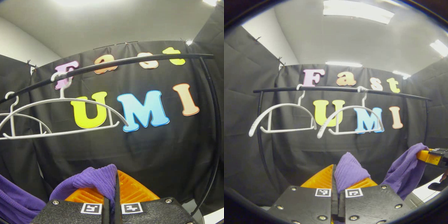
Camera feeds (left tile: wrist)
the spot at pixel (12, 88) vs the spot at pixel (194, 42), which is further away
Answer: spot at pixel (12, 88)
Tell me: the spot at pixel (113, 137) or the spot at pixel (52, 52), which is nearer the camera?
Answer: spot at pixel (113, 137)
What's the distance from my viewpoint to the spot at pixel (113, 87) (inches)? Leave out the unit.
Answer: 37.8
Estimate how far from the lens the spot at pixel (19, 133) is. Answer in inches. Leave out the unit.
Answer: 33.3
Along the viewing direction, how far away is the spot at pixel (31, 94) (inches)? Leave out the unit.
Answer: 42.3
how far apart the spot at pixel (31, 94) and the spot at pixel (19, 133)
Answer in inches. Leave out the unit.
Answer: 19.3
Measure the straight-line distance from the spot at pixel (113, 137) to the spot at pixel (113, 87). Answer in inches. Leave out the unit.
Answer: 17.8
